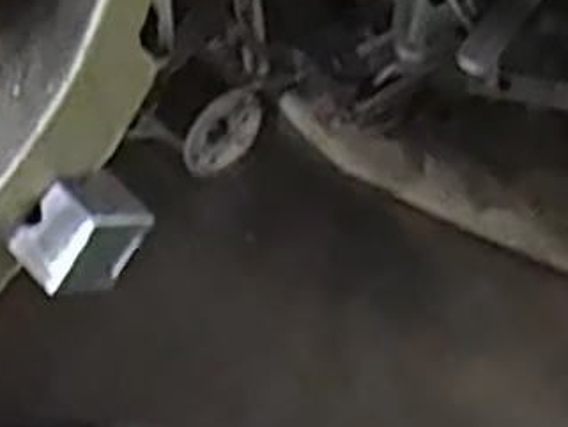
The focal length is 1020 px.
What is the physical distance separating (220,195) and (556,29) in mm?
174

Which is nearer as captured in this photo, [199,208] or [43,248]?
[43,248]

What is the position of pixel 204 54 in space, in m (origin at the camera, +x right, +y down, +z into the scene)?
(-0.037, -0.074, 0.475)

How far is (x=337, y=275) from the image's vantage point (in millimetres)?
464

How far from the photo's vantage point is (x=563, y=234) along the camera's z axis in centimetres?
44.2

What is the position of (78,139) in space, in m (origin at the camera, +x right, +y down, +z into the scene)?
(-0.041, -0.015, 0.201)

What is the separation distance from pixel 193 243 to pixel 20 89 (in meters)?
0.266

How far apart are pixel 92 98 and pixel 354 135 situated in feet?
0.915

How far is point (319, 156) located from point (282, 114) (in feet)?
0.093

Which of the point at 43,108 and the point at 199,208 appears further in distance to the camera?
the point at 199,208

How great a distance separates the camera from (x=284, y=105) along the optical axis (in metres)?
0.492

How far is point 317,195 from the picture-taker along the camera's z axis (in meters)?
0.480

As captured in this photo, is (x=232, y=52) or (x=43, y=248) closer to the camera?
(x=43, y=248)

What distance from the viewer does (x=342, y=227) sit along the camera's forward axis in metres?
0.476

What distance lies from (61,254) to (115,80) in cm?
3.8

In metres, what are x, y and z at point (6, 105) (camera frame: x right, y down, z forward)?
(-0.054, -0.021, 0.195)

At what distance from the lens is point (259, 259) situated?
18.15 inches

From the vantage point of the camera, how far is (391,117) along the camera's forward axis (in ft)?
1.482

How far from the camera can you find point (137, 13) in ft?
0.611

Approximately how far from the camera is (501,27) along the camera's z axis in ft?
1.342

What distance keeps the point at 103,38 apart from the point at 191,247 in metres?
0.273
